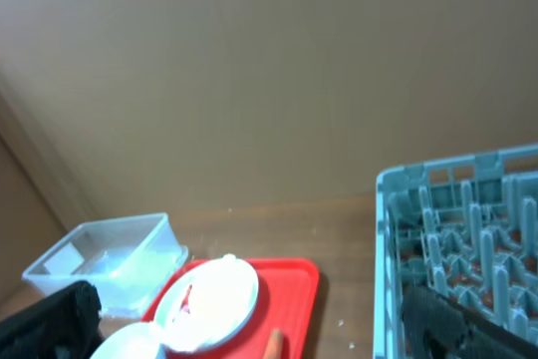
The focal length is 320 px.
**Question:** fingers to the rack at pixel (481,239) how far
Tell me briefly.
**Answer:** The rack at pixel (481,239) sits 363 mm from the gripper's fingertips.

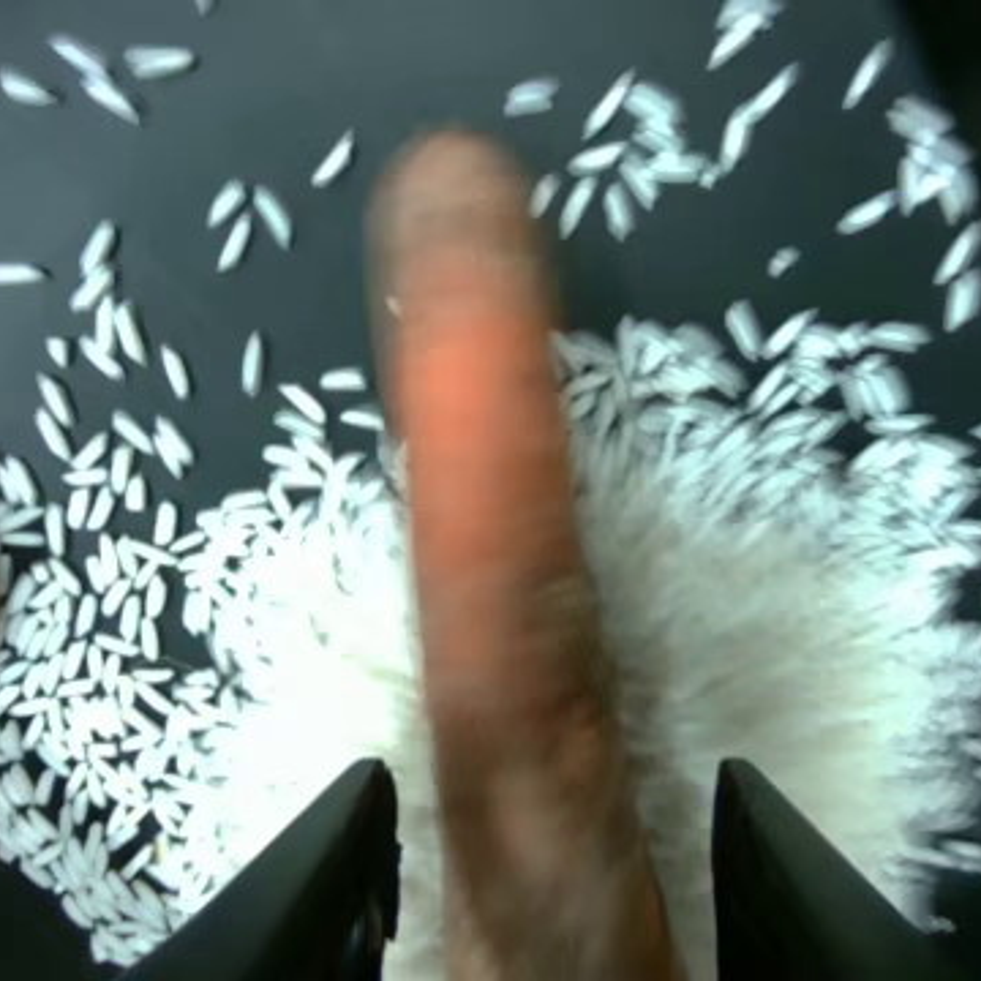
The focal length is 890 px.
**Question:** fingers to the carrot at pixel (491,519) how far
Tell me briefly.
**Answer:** The carrot at pixel (491,519) sits 32 mm from the gripper's fingertips.

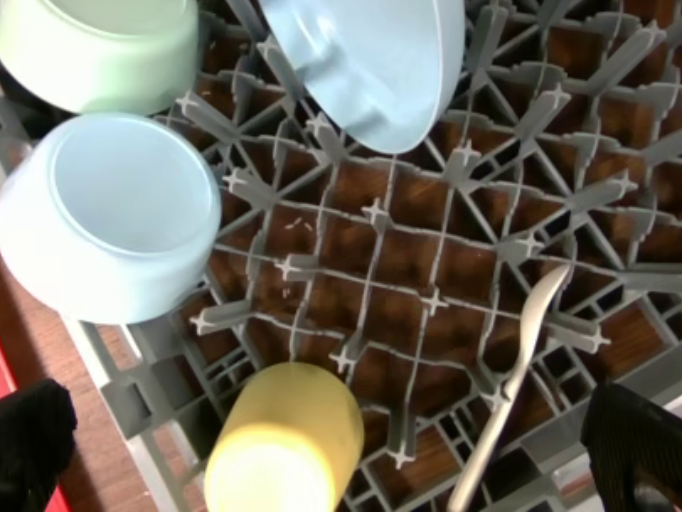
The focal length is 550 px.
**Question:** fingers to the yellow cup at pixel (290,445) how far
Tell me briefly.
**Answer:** The yellow cup at pixel (290,445) sits 149 mm from the gripper's fingertips.

